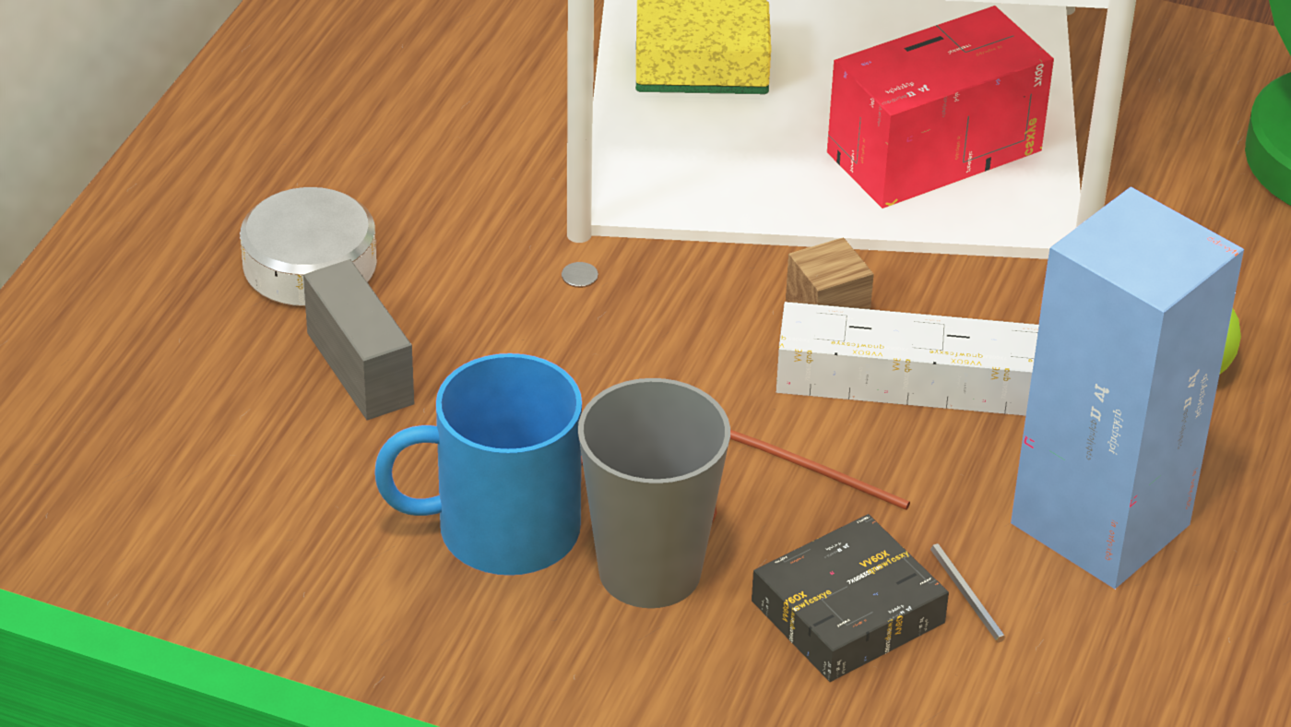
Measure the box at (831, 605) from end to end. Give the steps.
Real size ≈ 8.8 cm
Edge pixels: (781, 631), (917, 561)
Apparent size = sqrt((917 - 781)^2 + (631 - 561)^2) = 153 px
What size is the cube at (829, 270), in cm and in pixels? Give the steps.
Real size ≈ 5.4 cm
Edge pixels: (787, 267), (873, 275)
Apparent size = sqrt((873 - 787)^2 + (275 - 267)^2) = 86 px
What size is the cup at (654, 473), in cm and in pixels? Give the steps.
Real size ≈ 13.1 cm
Edge pixels: (654, 378), (654, 607)
Apparent size = 607 - 378 = 229 px
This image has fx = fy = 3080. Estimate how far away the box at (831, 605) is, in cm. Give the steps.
Distance from the camera = focal length * real size / apparent size = 3080 * 8.8 / 153 = 177.2 cm
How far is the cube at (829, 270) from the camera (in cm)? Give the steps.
Distance from the camera = focal length * real size / apparent size = 3080 * 5.4 / 86 = 193.4 cm
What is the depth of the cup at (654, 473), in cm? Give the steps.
Distance from the camera = focal length * real size / apparent size = 3080 * 13.1 / 229 = 176.2 cm
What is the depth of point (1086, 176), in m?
1.943
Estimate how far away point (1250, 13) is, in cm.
346.3
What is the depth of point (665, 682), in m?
1.718
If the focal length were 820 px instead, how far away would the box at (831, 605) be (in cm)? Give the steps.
Distance from the camera = focal length * real size / apparent size = 820 * 8.8 / 153 = 47.2 cm
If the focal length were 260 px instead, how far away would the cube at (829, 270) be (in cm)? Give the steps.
Distance from the camera = focal length * real size / apparent size = 260 * 5.4 / 86 = 16.3 cm
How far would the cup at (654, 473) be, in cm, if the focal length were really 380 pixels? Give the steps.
Distance from the camera = focal length * real size / apparent size = 380 * 13.1 / 229 = 21.7 cm
